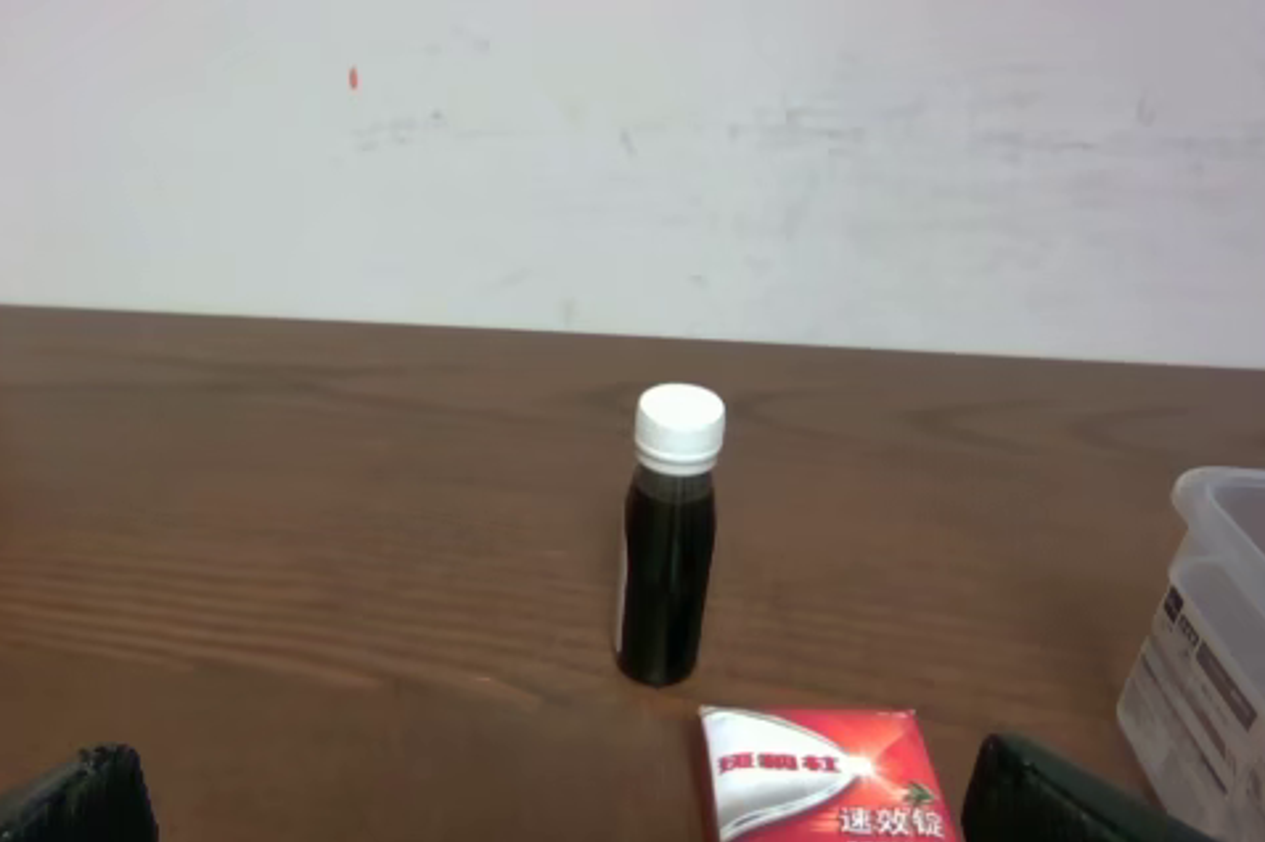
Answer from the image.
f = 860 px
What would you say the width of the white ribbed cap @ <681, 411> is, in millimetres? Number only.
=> 29
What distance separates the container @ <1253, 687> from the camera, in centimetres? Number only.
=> 24.2
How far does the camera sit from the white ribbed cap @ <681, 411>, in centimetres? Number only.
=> 28.8
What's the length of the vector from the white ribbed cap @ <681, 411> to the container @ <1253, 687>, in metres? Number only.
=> 0.181
